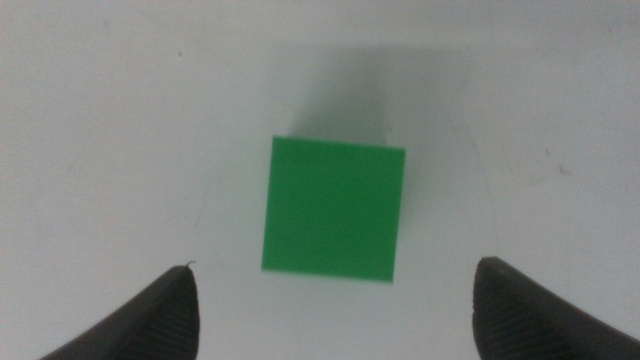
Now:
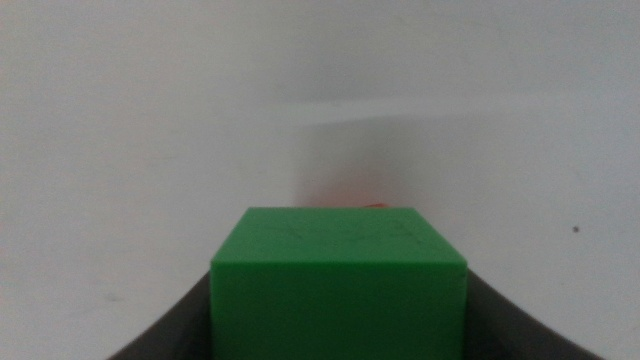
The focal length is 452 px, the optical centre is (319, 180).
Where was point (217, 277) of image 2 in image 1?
on the gripper
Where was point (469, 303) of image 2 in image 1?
on the gripper
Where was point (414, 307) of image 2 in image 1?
moved
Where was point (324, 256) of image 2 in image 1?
moved
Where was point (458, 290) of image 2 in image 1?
on the gripper
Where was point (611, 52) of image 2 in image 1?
out of view
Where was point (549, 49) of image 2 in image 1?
out of view
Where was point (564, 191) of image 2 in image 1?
out of view
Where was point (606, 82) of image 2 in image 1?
out of view
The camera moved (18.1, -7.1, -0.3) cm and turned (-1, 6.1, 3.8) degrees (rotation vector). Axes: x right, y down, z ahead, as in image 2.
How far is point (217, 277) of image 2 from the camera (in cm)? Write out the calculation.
Same point in image 1: it moves with the camera, so can't triangulate
Depth ≈ 10.5 cm
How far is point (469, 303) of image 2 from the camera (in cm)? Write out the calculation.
Same point in image 1: it moves with the camera, so can't triangulate
Depth ≈ 9.4 cm
